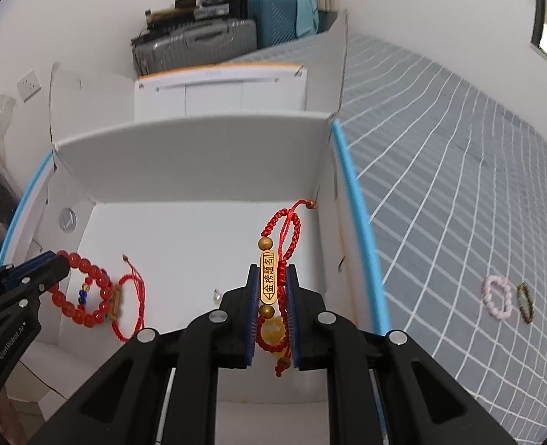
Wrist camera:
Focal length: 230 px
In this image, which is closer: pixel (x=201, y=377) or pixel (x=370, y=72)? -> pixel (x=201, y=377)
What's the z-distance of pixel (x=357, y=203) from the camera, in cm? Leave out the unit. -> 13.5
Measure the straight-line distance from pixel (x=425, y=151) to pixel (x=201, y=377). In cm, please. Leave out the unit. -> 49.6
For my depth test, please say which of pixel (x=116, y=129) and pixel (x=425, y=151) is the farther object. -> pixel (x=425, y=151)
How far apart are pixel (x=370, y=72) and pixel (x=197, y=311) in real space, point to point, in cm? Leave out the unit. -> 81.8
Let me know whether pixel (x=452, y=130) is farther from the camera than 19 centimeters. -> yes
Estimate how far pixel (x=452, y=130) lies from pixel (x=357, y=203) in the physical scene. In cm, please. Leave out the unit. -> 58.2
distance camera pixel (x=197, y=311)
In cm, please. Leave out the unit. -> 20.9
